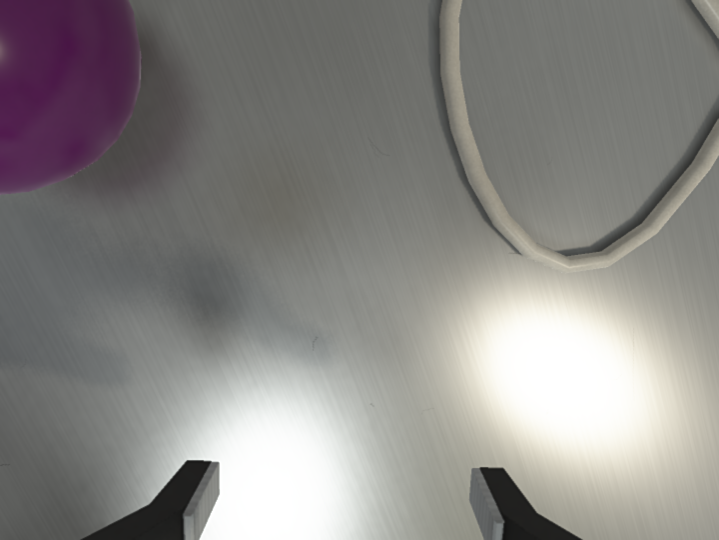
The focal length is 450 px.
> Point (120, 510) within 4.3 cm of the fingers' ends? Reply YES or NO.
NO
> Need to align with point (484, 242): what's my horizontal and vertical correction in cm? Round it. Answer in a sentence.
Translate 5 cm to the right and 5 cm up.
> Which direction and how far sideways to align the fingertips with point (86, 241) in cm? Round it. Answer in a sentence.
My estimate is 8 cm to the left.
